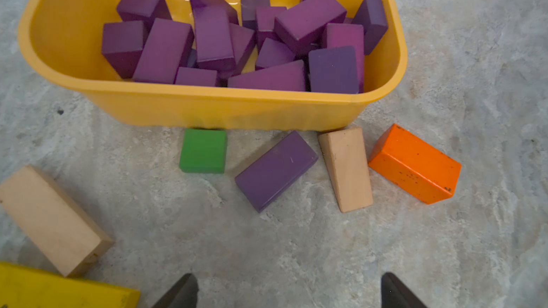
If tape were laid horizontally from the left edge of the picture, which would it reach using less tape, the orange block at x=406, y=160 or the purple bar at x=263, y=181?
the purple bar
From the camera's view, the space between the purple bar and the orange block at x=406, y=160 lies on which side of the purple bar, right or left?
right
